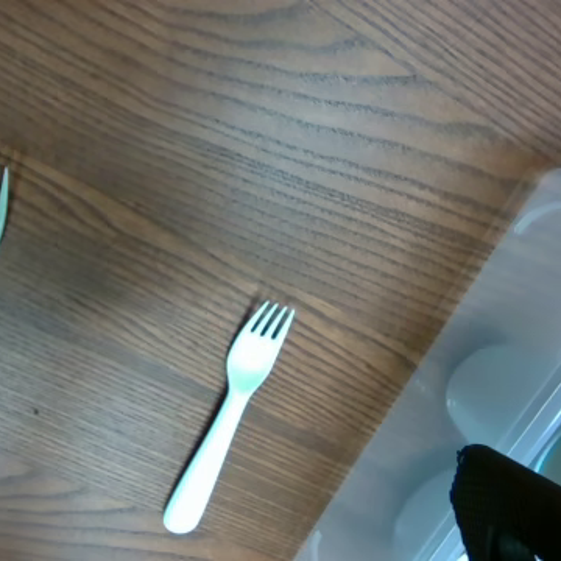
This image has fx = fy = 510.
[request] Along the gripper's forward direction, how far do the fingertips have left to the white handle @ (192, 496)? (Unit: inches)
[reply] 5.6
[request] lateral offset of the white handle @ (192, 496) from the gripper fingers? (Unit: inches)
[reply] left 0.4
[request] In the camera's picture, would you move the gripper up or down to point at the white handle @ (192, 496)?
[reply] down
